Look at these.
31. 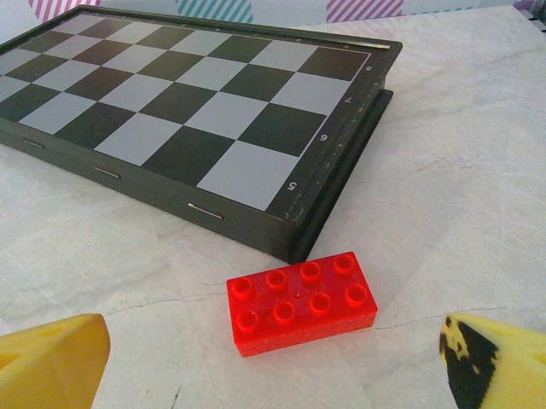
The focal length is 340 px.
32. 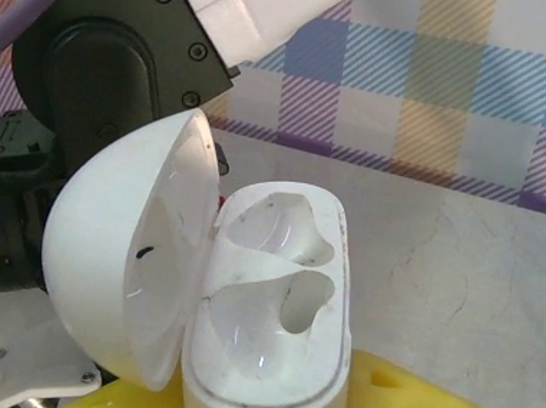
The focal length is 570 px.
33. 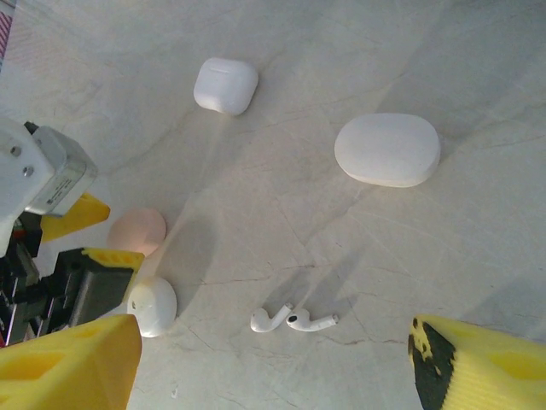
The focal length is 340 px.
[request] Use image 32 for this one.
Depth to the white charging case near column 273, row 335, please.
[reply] 68 mm
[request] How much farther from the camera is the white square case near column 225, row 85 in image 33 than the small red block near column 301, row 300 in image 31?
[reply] 124 mm
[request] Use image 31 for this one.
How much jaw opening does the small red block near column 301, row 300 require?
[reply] 35 mm
